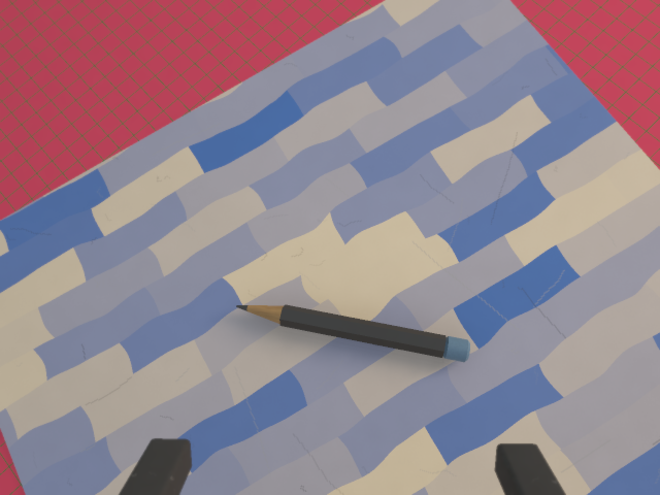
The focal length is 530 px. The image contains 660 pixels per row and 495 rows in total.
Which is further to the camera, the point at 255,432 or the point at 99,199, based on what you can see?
the point at 99,199

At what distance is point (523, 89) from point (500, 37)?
1.14 inches

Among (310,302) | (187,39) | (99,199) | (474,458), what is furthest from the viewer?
(187,39)

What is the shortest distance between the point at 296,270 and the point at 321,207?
30 millimetres

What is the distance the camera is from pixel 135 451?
0.215m

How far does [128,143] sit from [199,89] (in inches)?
1.69

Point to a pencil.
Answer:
[364,331]

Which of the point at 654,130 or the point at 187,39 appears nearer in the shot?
the point at 654,130

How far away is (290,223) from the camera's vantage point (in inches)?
9.28

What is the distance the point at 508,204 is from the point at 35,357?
0.214 meters

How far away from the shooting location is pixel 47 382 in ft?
0.741

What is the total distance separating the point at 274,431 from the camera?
8.37 inches

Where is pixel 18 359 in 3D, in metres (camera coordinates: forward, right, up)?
(0.230, -0.134, -0.048)

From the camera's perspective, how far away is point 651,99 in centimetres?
23.7

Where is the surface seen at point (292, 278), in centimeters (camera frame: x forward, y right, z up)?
(22.9, -1.6, -1.3)

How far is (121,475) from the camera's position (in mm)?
213

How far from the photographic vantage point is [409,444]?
0.679 feet

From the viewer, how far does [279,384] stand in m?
0.217
